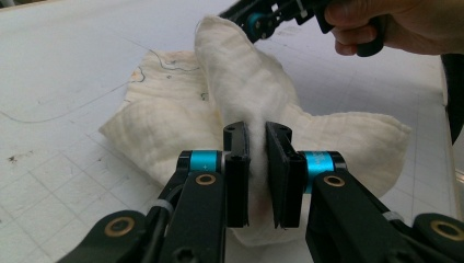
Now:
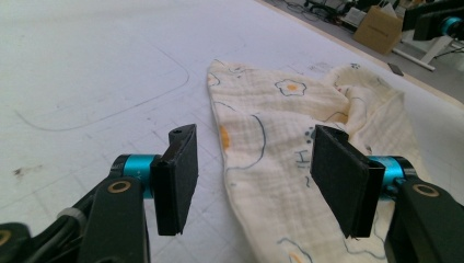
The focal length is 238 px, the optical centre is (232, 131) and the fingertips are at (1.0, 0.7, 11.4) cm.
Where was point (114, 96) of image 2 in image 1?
[90, 86]
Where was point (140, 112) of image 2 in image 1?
[117, 95]
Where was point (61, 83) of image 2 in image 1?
[39, 83]
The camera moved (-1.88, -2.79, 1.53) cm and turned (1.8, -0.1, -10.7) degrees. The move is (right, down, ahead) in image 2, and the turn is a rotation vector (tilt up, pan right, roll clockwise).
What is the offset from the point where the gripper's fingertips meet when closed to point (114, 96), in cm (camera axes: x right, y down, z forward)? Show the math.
Match in image 1: (90, 86)
Lens distortion: small
Corrected for the turn = (90, 86) rotated by (-1.8, 0.1, 10.7) degrees = (102, 68)
Shift in y = 68 − 96 = -28 px
Pixels from centre = 68 − 131 = -63 px
Depth = (focal length × move down − pixels from centre × move ahead) / shift = (238 × (-2.79) − (-63) × 1.53) / (-28) = (-664.02 − (-96.39)) / (-28) = -567.63 / (-28) = 20.3 cm
Right of the camera = (x − centre x) × depth / focal length = (114 − 232) × 20.3 / 238 = -10.1 cm
Down from the camera = (y − centre y) × depth / focal length = (96 − 131) × 20.3 / 238 = -3.0 cm
From the fingertips = (right, down, depth) − fingertips = (-10.1, -3.0, 20.3) − (1.0, 0.7, 11.4) = (-11.1, -3.7, 8.9) cm
Between the fingers? no
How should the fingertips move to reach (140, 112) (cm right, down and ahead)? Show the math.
Match in image 1: (117, 95)
Lens distortion: small
Corrected for the turn = (117, 95) rotated by (-1.8, 0.1, 10.7) degrees = (126, 82)
Shift in y = 82 − 112 = -30 px
Pixels from centre = 82 − 131 = -49 px
Depth = (focal length × move down − pixels from centre × move ahead) / shift = (238 × (-2.79) − (-49) × 1.53) / (-30) = (-664.02 − (-74.97)) / (-30) = -589.05 / (-30) = 19.6 cm
Right of the camera = (x − centre x) × depth / focal length = (140 − 232) × 19.6 / 238 = -7.6 cm
Down from the camera = (y − centre y) × depth / focal length = (112 − 131) × 19.6 / 238 = -1.6 cm
From the fingertips = (right, down, depth) − fingertips = (-7.6, -1.6, 19.6) − (1.0, 0.7, 11.4) = (-8.6, -2.3, 8.2) cm
Between the fingers? no
